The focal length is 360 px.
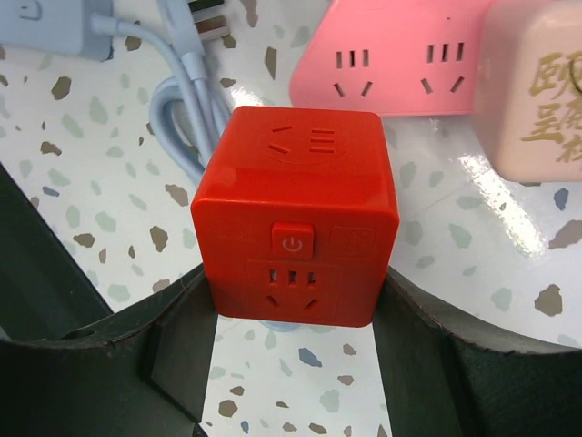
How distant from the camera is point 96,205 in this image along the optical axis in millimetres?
272

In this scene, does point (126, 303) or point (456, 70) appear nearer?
point (456, 70)

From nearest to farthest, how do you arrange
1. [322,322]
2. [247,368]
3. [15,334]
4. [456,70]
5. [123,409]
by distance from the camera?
[123,409], [322,322], [456,70], [247,368], [15,334]

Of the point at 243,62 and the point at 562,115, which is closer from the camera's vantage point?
the point at 562,115

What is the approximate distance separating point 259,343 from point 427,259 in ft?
0.44

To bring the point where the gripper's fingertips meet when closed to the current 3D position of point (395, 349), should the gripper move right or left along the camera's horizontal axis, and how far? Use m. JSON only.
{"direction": "right", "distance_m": 0.030}

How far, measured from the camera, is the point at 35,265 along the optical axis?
0.975 feet

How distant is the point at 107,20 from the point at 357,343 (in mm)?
261

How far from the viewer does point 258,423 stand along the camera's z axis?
0.28 m

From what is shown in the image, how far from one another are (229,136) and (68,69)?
0.679ft

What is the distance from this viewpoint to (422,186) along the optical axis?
21.1 centimetres

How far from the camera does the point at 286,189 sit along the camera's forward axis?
0.329 ft

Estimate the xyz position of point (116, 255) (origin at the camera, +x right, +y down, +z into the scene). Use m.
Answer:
(-0.142, 0.024, 0.279)

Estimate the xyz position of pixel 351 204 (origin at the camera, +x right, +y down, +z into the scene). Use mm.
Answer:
(14, -5, 97)

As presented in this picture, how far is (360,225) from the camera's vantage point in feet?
0.33

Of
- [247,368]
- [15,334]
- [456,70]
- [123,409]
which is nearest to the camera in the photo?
[123,409]

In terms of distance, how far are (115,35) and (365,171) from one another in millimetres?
221

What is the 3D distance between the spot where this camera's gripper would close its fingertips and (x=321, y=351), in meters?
0.13

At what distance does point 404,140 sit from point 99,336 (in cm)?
18.4

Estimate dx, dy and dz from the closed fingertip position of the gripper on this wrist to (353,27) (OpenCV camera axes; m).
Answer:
(0.026, -0.107, 0.012)

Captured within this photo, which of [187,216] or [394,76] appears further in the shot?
[187,216]

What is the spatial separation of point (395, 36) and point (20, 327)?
37.5cm

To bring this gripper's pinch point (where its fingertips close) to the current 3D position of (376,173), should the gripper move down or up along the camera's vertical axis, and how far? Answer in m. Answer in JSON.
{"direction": "up", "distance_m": 0.033}

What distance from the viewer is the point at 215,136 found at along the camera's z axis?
21.3cm

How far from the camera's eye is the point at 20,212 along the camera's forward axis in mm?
290

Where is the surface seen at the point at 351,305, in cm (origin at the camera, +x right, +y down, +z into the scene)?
(1.8, 2.8, 12.3)

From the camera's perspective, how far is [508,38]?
115mm
